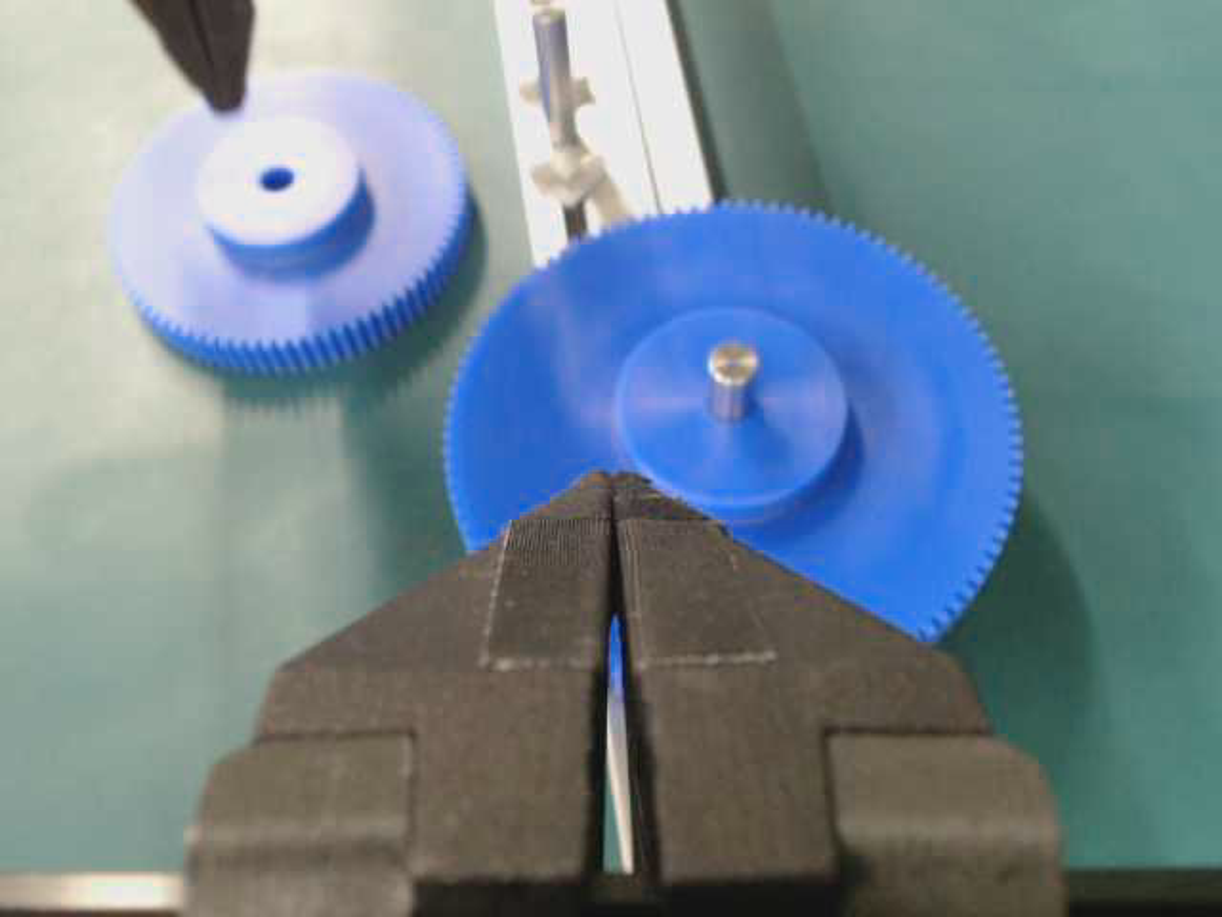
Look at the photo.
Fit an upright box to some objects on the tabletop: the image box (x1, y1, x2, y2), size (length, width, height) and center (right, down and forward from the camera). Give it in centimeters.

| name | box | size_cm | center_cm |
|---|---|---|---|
| small blue gear | [109, 73, 472, 374] | [11.7, 11.2, 2.4] | [-10.5, -8.2, 40.4] |

